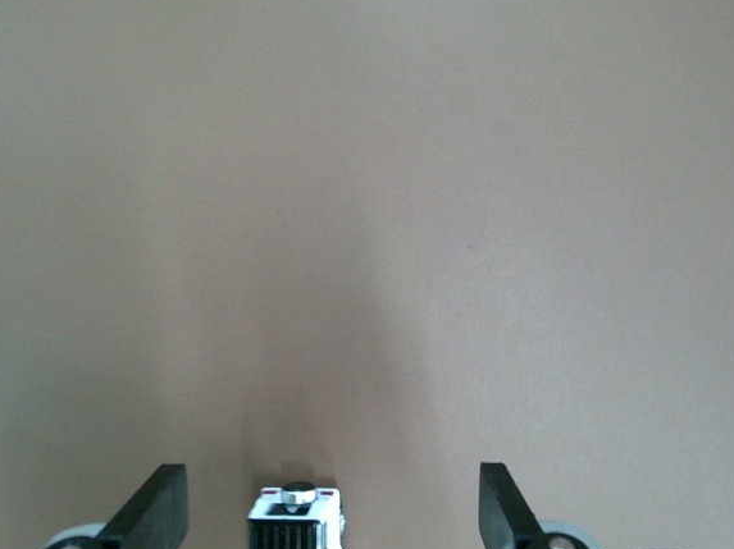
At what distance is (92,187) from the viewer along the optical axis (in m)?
0.360

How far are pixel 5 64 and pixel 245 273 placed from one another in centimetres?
25.4

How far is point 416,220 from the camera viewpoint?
334 mm

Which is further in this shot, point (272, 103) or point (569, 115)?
point (272, 103)

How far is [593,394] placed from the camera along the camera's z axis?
0.309m

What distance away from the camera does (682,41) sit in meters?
0.333

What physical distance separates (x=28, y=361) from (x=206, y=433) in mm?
141

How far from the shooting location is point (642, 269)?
316 mm

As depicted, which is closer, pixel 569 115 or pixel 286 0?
pixel 569 115

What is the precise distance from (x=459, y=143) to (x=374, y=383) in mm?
170

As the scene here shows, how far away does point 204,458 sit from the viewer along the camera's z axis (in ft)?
1.072

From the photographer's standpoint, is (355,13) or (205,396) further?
(355,13)

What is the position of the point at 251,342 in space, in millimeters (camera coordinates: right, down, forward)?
(-78, 46, 334)

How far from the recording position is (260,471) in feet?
1.056

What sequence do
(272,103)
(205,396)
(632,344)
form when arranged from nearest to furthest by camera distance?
1. (632,344)
2. (205,396)
3. (272,103)

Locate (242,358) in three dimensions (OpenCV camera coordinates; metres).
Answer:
(-0.084, 0.057, 0.333)

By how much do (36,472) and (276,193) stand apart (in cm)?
25.4

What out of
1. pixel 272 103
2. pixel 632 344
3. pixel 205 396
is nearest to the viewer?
pixel 632 344

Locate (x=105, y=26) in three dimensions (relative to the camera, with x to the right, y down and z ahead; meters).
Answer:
(-0.198, -0.188, 0.376)

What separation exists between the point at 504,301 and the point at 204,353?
20.3 centimetres

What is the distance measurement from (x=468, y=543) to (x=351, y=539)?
7.3 centimetres

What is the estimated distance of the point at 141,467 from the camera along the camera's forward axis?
12.98 inches

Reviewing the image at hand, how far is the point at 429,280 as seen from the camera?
0.328m
